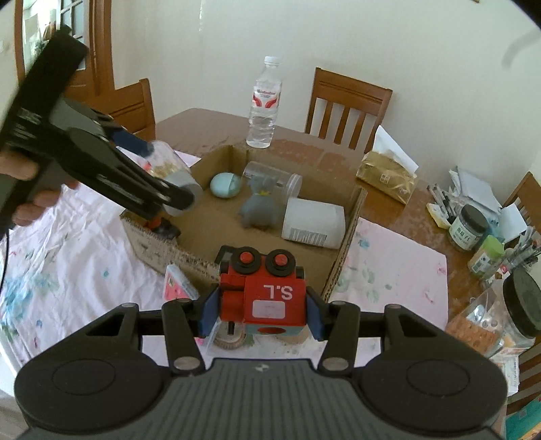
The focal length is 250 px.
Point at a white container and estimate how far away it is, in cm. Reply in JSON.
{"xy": [310, 222], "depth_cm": 33.1}
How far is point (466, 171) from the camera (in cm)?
98.9
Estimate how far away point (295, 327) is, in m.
0.122
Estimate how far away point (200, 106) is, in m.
1.447
